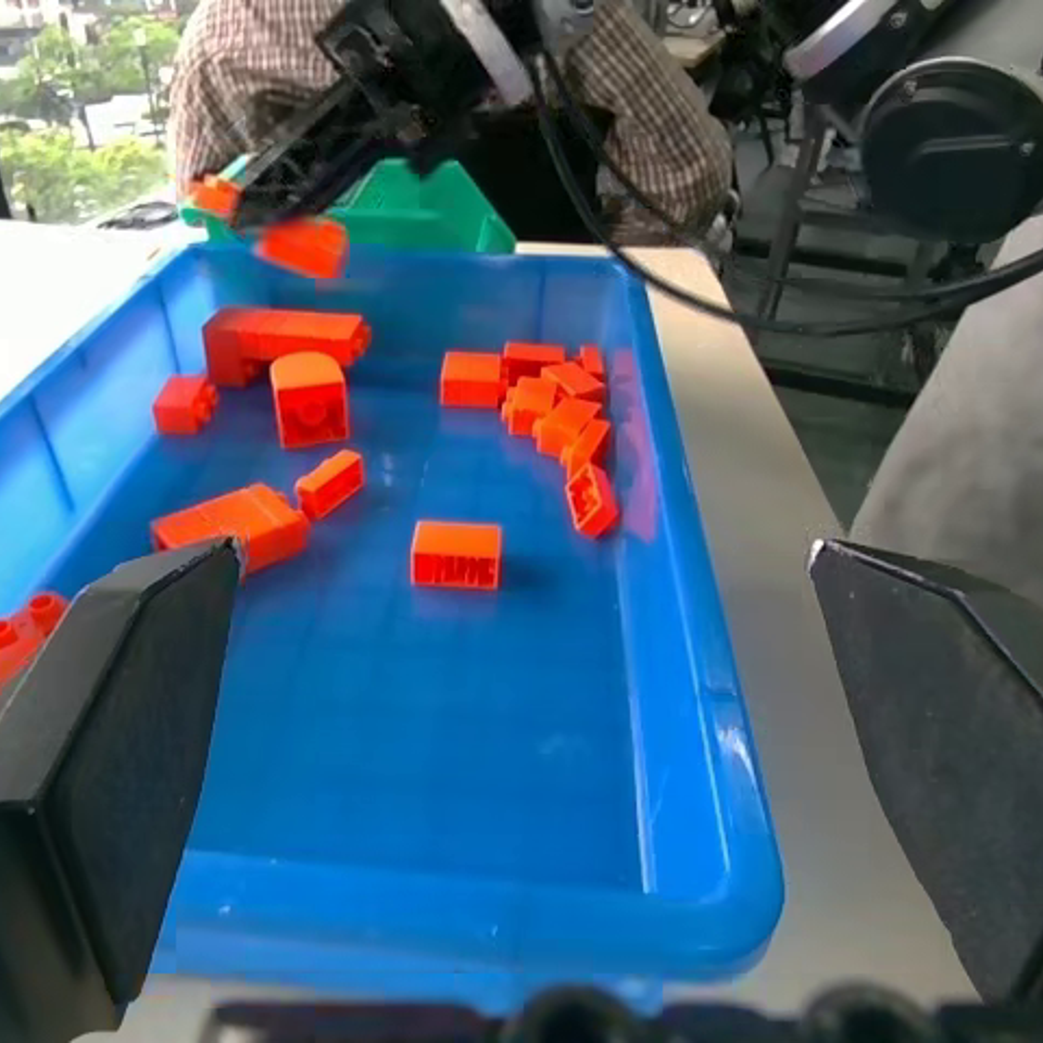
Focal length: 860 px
How far should the jaws open to grab the orange brick at (457, 555)? Tell me briefly. Answer: About 3.0 cm, judging by the image.
Ranking the plaid shirt and the orange brick at (457, 555) by distance from the camera, which comes out farther? Answer in a sentence. Answer: I think the plaid shirt.
